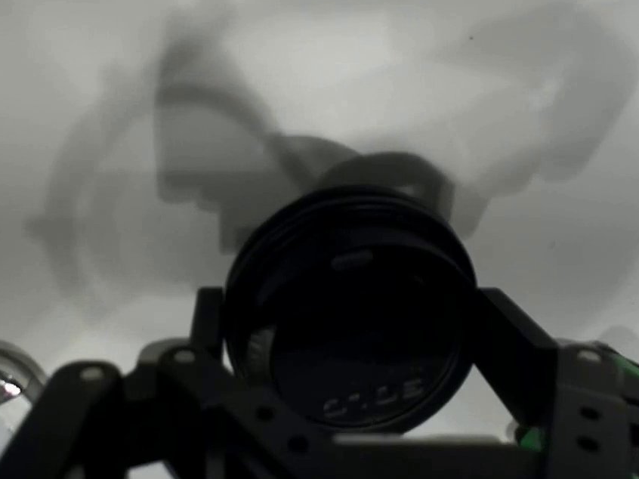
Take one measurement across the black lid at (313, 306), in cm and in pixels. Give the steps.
True size ~ 6.6 cm
Edge pixels: (227, 303), (464, 312)
Apparent size = sqrt((464 - 227)**2 + (312 - 303)**2) = 237 px
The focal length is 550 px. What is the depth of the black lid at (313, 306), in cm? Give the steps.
Depth = focal length * true size / apparent size = 550 * 6.6 / 237 = 15.3 cm
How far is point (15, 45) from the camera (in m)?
0.165
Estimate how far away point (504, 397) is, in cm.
14.4
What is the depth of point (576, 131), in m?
0.190
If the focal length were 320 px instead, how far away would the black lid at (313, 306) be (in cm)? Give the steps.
Depth = focal length * true size / apparent size = 320 * 6.6 / 237 = 8.9 cm
